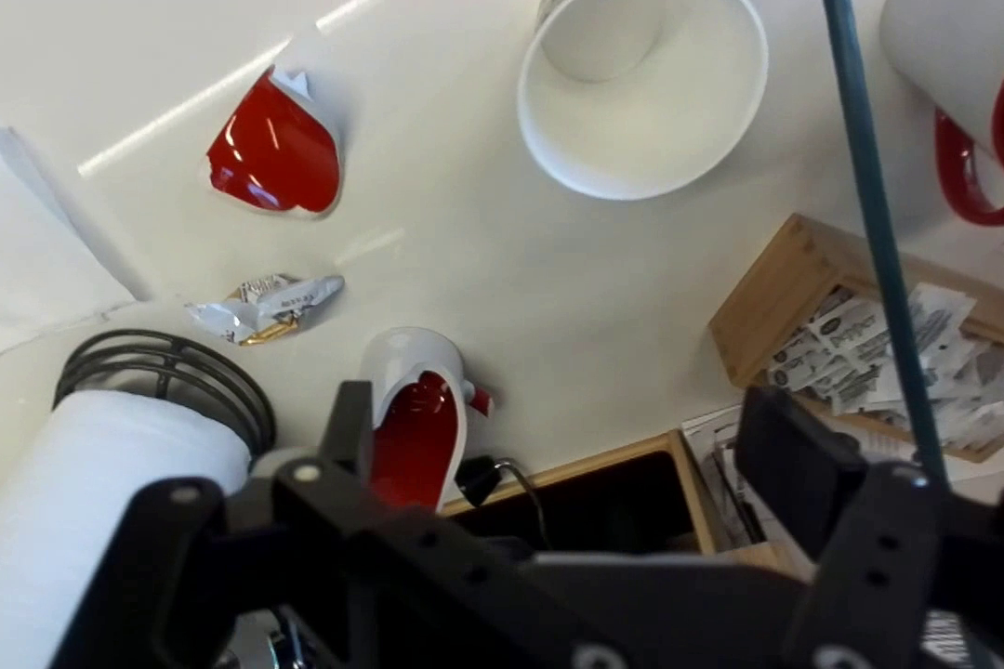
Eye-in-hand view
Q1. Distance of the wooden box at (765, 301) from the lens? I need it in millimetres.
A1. The camera is 401 millimetres from the wooden box at (765, 301).

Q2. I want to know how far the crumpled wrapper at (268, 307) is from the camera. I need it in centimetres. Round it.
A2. The crumpled wrapper at (268, 307) sits about 41 centimetres away.

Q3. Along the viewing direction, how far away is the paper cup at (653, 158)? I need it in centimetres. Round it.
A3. Roughly 34 centimetres.

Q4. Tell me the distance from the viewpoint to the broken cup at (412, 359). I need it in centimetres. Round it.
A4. That's 44 centimetres.

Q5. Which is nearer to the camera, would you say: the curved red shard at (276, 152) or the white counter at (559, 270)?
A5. The curved red shard, I think.

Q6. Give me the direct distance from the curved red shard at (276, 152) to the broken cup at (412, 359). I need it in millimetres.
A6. About 151 millimetres, straight-line.

